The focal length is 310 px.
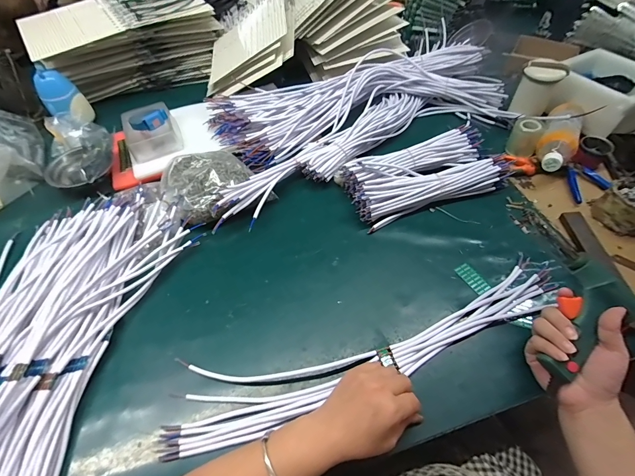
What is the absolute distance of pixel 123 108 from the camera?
0.822 m

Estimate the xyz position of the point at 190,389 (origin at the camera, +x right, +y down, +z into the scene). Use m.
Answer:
(-0.167, 0.199, 0.413)

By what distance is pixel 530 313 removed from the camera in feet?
1.504

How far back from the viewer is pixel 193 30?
87.2cm

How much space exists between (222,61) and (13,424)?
0.847 metres

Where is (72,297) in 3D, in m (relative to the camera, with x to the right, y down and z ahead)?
(-0.363, 0.088, 0.464)

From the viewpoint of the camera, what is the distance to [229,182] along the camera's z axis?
578 mm

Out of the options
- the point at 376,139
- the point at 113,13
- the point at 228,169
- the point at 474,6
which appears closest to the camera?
the point at 228,169

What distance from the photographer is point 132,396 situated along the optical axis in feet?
1.349

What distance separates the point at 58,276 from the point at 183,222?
0.198 metres

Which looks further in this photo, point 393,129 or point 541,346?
point 393,129

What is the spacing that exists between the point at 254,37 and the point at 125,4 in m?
0.337

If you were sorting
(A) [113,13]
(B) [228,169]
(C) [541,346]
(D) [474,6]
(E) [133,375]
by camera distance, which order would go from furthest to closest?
(D) [474,6], (A) [113,13], (B) [228,169], (E) [133,375], (C) [541,346]

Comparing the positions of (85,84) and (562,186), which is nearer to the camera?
(562,186)

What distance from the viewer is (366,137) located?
0.673 m

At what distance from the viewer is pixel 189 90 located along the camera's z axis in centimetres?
85.5

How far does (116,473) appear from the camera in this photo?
0.364 meters

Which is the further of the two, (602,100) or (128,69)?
(128,69)

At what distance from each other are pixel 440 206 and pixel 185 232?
1.551ft

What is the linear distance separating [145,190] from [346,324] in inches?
18.91

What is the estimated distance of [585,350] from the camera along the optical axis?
367 millimetres

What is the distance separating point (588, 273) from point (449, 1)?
2.776 feet

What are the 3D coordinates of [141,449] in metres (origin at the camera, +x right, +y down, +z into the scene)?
(-0.210, 0.252, 0.374)
